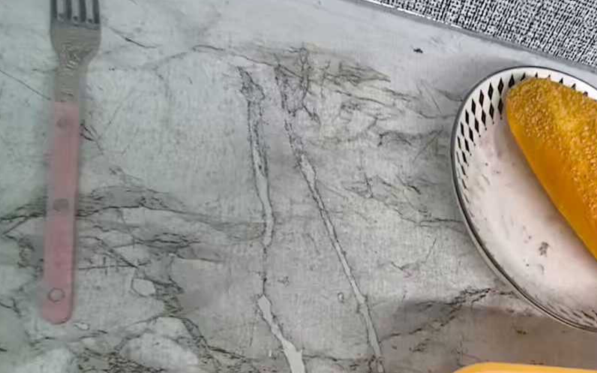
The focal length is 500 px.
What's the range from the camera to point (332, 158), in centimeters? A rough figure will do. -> about 35 cm
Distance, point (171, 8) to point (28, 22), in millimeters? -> about 77 mm
